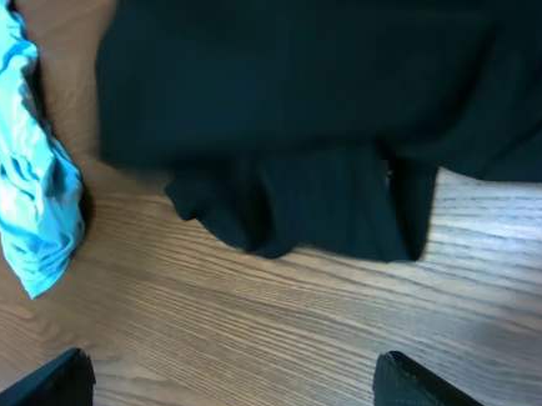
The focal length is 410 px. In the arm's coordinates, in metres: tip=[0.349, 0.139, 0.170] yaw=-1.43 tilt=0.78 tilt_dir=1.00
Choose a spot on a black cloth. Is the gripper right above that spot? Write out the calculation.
Black cloth: at (487, 76)
Where the gripper would land: (415, 294)
Gap right in the image ≈ 0.043 m
Gap up in the image ≈ 0.104 m
Image right, in the arm's axes = (cos(yaw), sin(yaw)) = (cos(-1.43), sin(-1.43)) = (0.140, -0.990)
Image up, in the arm's axes = (-sin(yaw), cos(yaw)) = (0.990, 0.140)
Move = gap right · image right + gap up · image up = 0.043 · (0.140, -0.990) + 0.104 · (0.990, 0.140) = (0.109, -0.028) m
Target = tip + move = (0.349, 0.139) + (0.109, -0.028) = (0.458, 0.111) m
Length of the move = √(0.109² + (-0.028)²) = 0.113 m
Lined up (within 0.02 m)? 0.113 ≥ 0.02, so no
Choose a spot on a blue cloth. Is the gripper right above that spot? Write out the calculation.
Blue cloth: at (38, 170)
Where the gripper would land: (415, 294)
Gap right in the image ≈ -0.376 m
Gap up in the image ≈ 0.107 m
Image right, in the arm's axes = (cos(yaw), sin(yaw)) = (cos(-1.43), sin(-1.43)) = (0.140, -0.990)
Image up, in the arm's axes = (-sin(yaw), cos(yaw)) = (0.990, 0.140)
Move = gap right · image right + gap up · image up = -0.376 · (0.140, -0.990) + 0.107 · (0.990, 0.140) = (0.053, 0.387) m
Target = tip + move = (0.349, 0.139) + (0.053, 0.387) = (0.402, 0.526) m
Length of the move = √(0.053² + 0.387²) = 0.391 m
Lined up (within 0.02 m)? 0.391 ≥ 0.02, so no
